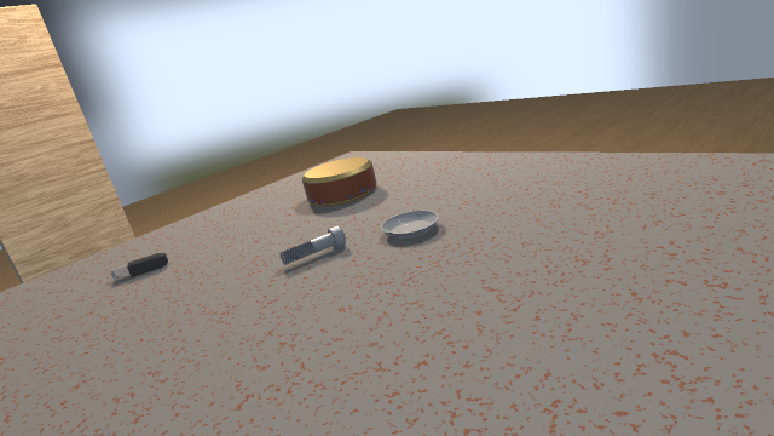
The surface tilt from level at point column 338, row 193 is 90°.
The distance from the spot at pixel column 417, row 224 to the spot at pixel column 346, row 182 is 13.2 cm.
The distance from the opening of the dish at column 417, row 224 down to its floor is 0.7 cm.
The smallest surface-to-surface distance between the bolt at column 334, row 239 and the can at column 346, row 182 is 10.9 cm.
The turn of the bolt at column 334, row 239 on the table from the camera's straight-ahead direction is 65°.
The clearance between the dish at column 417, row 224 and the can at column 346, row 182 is 10.6 cm.
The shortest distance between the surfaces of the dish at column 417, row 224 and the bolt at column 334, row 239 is 3.2 cm.
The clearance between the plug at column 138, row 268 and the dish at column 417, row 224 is 21.9 cm.
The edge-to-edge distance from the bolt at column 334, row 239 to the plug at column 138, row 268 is 14.3 cm.
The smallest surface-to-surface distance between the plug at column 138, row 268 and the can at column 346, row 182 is 16.2 cm.
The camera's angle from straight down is 70°.
